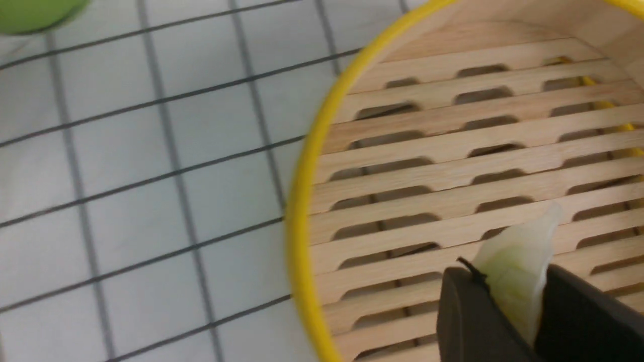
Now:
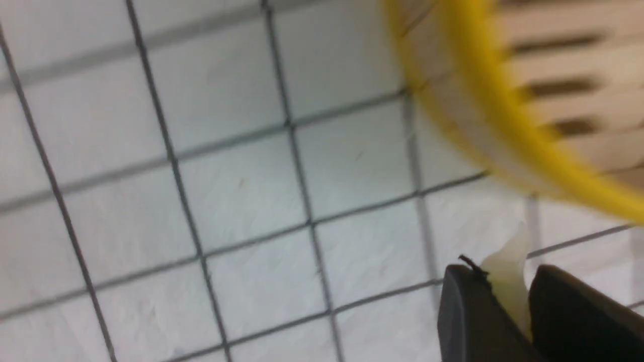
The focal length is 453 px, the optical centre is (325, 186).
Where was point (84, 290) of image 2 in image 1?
out of view
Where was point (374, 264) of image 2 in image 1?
out of view
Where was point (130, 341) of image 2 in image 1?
out of view
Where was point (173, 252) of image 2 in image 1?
out of view
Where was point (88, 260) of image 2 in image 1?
out of view
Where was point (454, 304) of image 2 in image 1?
on the gripper
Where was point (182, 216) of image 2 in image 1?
out of view
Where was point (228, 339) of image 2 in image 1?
out of view
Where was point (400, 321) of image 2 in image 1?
out of view
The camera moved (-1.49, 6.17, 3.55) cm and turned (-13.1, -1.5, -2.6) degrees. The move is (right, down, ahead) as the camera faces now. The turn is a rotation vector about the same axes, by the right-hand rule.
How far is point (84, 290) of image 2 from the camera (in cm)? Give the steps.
Match in image 1: out of view, so can't triangulate
Estimated depth ≈ 20.8 cm
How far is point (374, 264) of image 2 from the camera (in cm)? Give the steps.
Match in image 1: out of view, so can't triangulate
Estimated depth ≈ 22.2 cm
